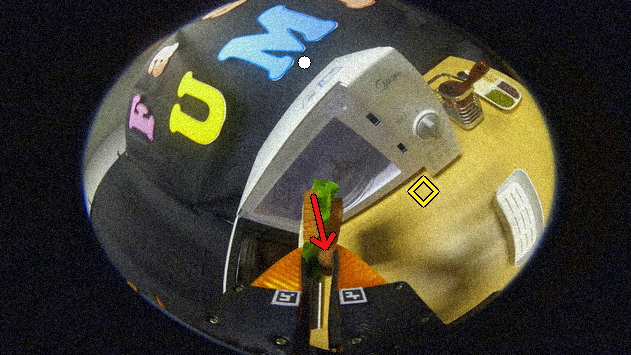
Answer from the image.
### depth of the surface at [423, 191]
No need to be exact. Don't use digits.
two hundred sixty-eight millimetres

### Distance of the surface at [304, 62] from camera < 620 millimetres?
yes

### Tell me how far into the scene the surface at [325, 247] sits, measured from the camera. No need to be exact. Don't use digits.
one hundred seventeen millimetres

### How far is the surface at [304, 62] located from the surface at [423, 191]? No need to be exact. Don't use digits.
five hundred thirty-two millimetres

